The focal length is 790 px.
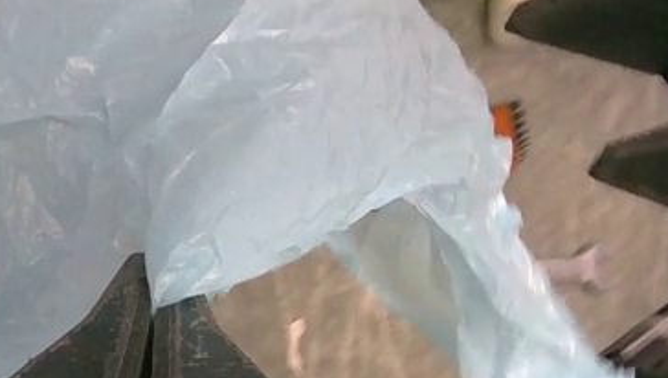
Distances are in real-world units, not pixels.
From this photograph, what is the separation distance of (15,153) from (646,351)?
0.686 metres

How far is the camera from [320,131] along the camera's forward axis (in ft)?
0.487

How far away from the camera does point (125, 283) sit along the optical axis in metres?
0.120

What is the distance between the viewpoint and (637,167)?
10.16 inches

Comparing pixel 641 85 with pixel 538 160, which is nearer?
pixel 538 160

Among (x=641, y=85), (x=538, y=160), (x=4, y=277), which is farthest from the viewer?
(x=641, y=85)

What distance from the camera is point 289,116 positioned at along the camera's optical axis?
0.478ft

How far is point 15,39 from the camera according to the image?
0.204 meters

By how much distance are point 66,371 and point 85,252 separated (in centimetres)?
12.8

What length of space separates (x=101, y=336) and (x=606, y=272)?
702 millimetres

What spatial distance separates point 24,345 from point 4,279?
19mm

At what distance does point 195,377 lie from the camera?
0.087 meters

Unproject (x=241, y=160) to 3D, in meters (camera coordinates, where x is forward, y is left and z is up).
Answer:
(0.136, 0.016, 0.005)

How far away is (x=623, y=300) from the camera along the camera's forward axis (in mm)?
763

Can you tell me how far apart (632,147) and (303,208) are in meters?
0.149

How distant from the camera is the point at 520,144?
667 mm

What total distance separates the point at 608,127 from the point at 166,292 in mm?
723

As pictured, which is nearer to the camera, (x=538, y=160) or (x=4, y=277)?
(x=4, y=277)

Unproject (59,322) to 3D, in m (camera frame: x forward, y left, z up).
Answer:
(0.211, 0.076, -0.037)

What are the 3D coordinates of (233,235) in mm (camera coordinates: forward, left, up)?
(129, 17, -8)

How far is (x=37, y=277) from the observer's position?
0.210 m

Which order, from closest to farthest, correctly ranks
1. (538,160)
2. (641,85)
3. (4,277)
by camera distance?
1. (4,277)
2. (538,160)
3. (641,85)
